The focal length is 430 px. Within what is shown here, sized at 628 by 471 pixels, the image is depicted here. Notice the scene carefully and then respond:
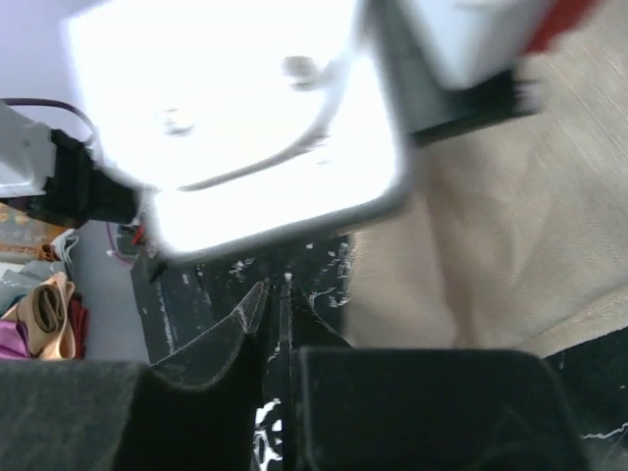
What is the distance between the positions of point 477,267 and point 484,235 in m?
0.01

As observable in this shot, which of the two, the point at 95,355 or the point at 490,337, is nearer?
the point at 490,337

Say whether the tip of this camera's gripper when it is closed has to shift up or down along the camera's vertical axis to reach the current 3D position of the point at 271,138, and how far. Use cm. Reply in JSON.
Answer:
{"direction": "up", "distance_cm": 3.2}

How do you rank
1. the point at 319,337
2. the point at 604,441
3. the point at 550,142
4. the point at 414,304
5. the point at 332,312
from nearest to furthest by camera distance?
the point at 319,337, the point at 604,441, the point at 550,142, the point at 414,304, the point at 332,312

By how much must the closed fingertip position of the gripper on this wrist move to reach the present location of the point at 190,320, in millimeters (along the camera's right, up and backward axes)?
(-100, -60, -241)

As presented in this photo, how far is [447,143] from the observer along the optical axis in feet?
0.69

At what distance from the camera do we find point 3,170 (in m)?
0.34

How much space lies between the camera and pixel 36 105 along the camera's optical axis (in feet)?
2.08

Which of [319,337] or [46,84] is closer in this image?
[319,337]

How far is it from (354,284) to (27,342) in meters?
0.60

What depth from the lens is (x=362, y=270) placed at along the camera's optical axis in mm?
238

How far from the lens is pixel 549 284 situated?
17.4cm

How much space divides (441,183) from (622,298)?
88mm

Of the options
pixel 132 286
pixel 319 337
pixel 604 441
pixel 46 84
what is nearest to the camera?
pixel 319 337

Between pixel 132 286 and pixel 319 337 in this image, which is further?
pixel 132 286

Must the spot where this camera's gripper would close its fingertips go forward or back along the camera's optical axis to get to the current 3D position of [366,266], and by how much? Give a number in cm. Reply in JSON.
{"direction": "forward", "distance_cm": 8.8}

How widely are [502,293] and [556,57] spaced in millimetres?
103

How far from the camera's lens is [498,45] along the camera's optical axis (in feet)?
0.15

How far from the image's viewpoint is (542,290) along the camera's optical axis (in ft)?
0.58

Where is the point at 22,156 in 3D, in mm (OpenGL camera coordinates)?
(-245, 66, -344)

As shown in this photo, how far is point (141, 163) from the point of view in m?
0.06

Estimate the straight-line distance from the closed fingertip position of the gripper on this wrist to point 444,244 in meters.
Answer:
0.10

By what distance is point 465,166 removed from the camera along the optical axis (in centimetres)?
20.4

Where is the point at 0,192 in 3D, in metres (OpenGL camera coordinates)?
(-0.282, 0.038, -0.368)

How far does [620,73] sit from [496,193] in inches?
2.47

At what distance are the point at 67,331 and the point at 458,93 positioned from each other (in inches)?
26.15

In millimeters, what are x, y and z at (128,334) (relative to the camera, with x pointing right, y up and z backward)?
(-221, -117, -493)
